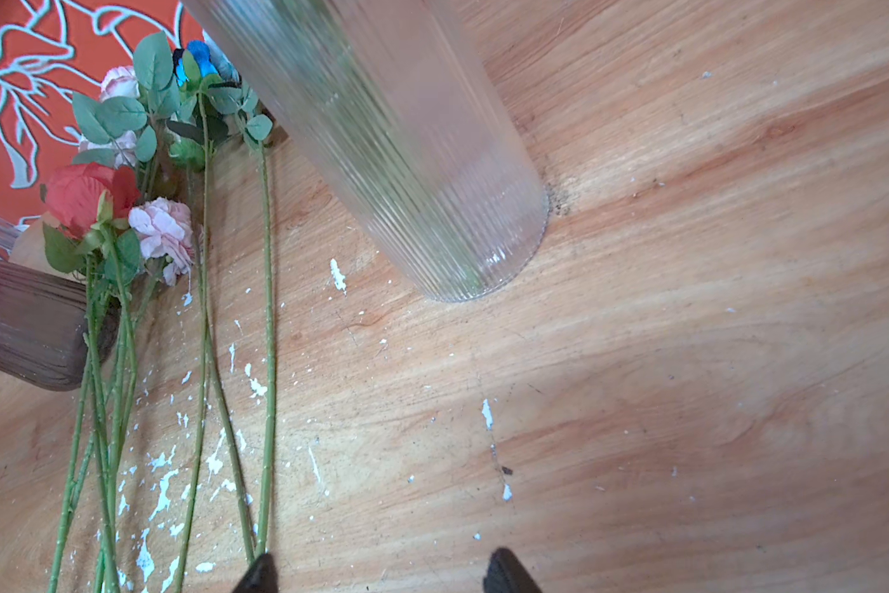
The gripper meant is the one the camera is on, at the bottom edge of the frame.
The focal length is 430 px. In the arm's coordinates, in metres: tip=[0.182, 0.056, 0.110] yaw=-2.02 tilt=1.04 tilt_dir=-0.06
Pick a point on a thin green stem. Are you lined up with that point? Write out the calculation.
Thin green stem: at (270, 299)
Spot straight below the gripper: (520, 561)
Offset right in the image ≈ -0.160 m
Offset up in the image ≈ 0.162 m
Image right, in the arm's axes = (cos(yaw), sin(yaw)) = (cos(-2.02), sin(-2.02)) = (-0.434, -0.901)
Image up, in the arm's axes = (-sin(yaw), cos(yaw)) = (0.901, -0.434)
Move = offset right × image right + offset up × image up = -0.160 × (-0.434, -0.901) + 0.162 × (0.901, -0.434) = (0.215, 0.074) m
Goal = tip + move = (0.182, 0.056) + (0.215, 0.074) = (0.397, 0.130) m
Distance to move = √(0.215² + 0.074²) = 0.227 m
Lined up (within 0.02 m)? 0.227 ≥ 0.02, so no
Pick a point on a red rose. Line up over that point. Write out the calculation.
Red rose: at (79, 185)
Spot straight below the gripper: (520, 561)
Offset right in the image ≈ -0.303 m
Offset up in the image ≈ 0.267 m
Image right, in the arm's axes = (cos(yaw), sin(yaw)) = (cos(-2.02), sin(-2.02)) = (-0.434, -0.901)
Image up, in the arm's axes = (-sin(yaw), cos(yaw)) = (0.901, -0.434)
Move = offset right × image right + offset up × image up = -0.303 × (-0.434, -0.901) + 0.267 × (0.901, -0.434) = (0.372, 0.157) m
Goal = tip + move = (0.182, 0.056) + (0.372, 0.157) = (0.554, 0.213) m
Distance to move = √(0.372² + 0.157²) = 0.404 m
Lined up before moving (within 0.02 m)? 0.404 ≥ 0.02, so no
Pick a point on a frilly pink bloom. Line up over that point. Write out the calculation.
Frilly pink bloom: at (160, 219)
Spot straight below the gripper: (520, 561)
Offset right in the image ≈ -0.262 m
Offset up in the image ≈ 0.248 m
Image right, in the arm's axes = (cos(yaw), sin(yaw)) = (cos(-2.02), sin(-2.02)) = (-0.434, -0.901)
Image up, in the arm's axes = (-sin(yaw), cos(yaw)) = (0.901, -0.434)
Move = offset right × image right + offset up × image up = -0.262 × (-0.434, -0.901) + 0.248 × (0.901, -0.434) = (0.337, 0.128) m
Goal = tip + move = (0.182, 0.056) + (0.337, 0.128) = (0.519, 0.184) m
Distance to move = √(0.337² + 0.128²) = 0.360 m
Lined up before moving (within 0.02 m)? 0.360 ≥ 0.02, so no
